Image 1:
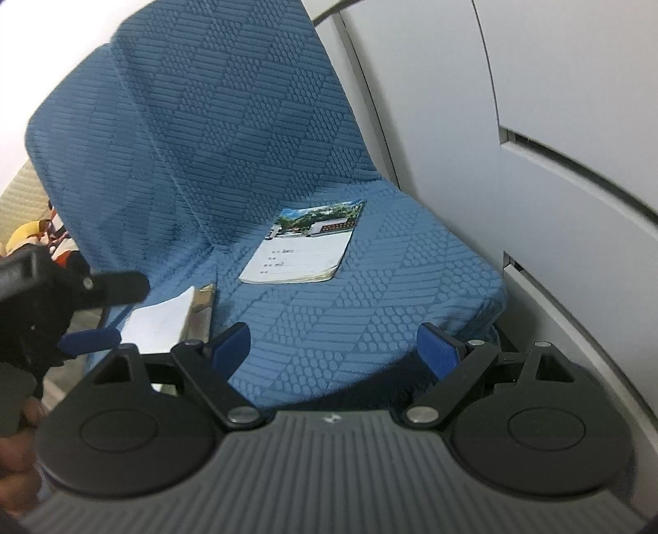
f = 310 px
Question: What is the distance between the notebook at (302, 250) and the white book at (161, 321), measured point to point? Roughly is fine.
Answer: 23 centimeters

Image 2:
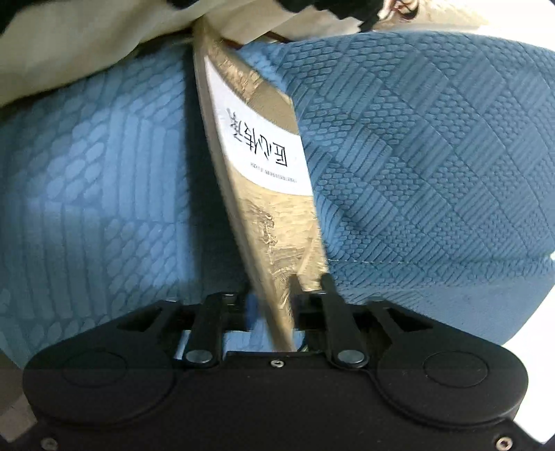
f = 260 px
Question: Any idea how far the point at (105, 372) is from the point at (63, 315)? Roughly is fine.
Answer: 10 centimeters

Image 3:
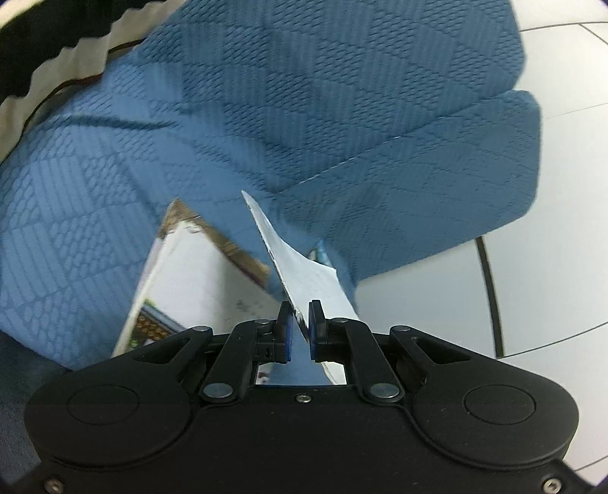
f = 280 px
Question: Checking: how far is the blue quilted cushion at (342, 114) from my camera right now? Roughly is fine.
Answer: 41 centimeters

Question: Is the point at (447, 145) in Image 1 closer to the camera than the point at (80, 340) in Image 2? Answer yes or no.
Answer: no

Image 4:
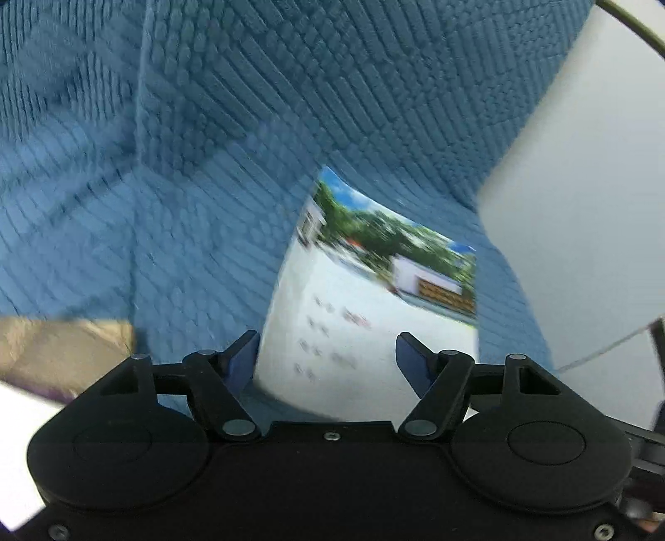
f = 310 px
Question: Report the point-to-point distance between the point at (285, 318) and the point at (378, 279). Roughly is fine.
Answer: 8 centimeters

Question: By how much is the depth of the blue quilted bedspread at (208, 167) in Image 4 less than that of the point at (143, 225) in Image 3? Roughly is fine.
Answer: 7 centimeters

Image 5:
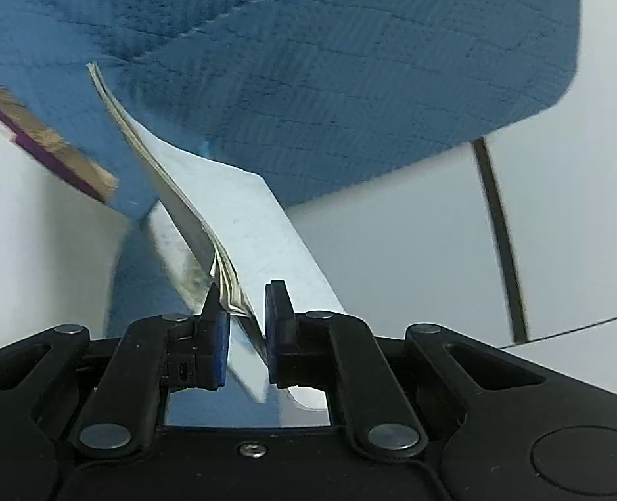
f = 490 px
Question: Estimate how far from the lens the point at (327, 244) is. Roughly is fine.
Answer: 85 centimeters

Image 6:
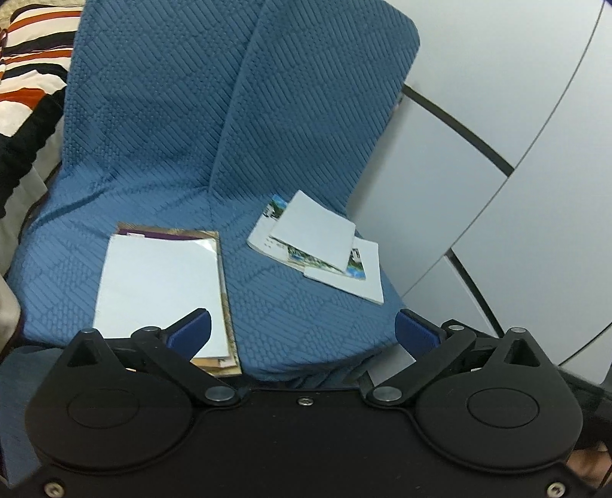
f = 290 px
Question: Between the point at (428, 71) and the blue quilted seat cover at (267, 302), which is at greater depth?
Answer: the point at (428, 71)

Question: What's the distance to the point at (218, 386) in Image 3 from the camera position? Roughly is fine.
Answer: 6 centimeters

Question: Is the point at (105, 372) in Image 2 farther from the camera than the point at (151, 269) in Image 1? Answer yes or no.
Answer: no

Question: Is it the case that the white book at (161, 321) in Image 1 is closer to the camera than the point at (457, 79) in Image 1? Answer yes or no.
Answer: no

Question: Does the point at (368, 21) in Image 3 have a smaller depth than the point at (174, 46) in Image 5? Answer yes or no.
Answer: yes

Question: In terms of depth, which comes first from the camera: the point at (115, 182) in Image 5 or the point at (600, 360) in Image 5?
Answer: the point at (115, 182) in Image 5

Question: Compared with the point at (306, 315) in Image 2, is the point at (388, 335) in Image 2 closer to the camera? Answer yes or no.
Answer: yes

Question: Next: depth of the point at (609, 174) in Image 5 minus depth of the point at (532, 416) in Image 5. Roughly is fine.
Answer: 63 centimeters

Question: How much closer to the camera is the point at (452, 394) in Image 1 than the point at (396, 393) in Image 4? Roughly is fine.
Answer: 13 centimeters

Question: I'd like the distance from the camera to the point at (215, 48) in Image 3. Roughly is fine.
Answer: 31 centimeters

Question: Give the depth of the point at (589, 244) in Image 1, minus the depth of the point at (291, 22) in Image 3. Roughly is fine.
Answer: -6 centimeters

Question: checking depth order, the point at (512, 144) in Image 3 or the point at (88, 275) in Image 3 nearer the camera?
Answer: the point at (88, 275) in Image 3

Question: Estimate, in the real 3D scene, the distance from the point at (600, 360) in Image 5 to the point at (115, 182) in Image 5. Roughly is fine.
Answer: 70 centimeters

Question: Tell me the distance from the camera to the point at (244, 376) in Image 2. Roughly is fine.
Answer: 5 centimeters

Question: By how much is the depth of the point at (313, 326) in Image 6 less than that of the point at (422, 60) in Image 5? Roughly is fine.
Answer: 7 centimeters

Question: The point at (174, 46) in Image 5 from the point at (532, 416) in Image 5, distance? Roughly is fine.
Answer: 50 centimeters

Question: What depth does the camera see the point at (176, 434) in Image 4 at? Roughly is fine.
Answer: 5 centimeters

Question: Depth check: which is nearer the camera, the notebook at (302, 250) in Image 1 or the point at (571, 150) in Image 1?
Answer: the point at (571, 150) in Image 1

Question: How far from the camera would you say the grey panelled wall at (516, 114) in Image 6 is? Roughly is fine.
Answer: 43 centimeters

